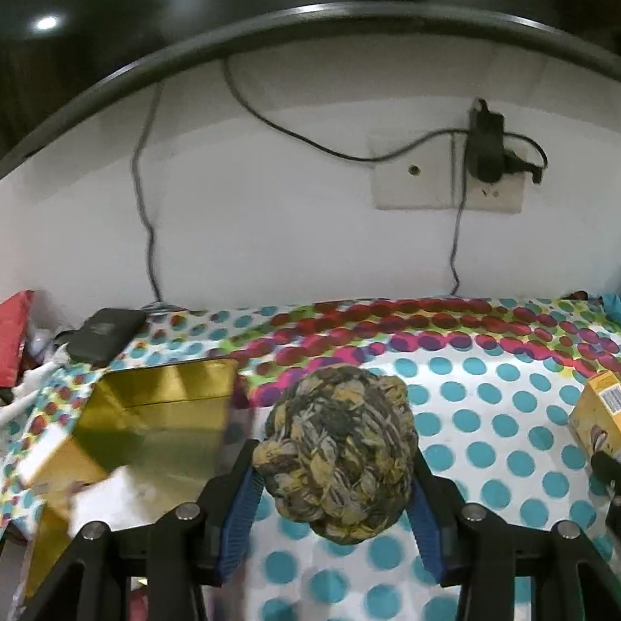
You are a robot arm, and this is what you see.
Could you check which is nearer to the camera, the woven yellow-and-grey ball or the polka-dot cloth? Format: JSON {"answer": "woven yellow-and-grey ball"}
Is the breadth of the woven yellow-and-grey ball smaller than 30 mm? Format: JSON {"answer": false}
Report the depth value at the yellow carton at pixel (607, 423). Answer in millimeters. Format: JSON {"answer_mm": 177}
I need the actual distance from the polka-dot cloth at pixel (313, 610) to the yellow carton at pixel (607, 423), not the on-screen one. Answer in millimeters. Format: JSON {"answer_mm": 241}
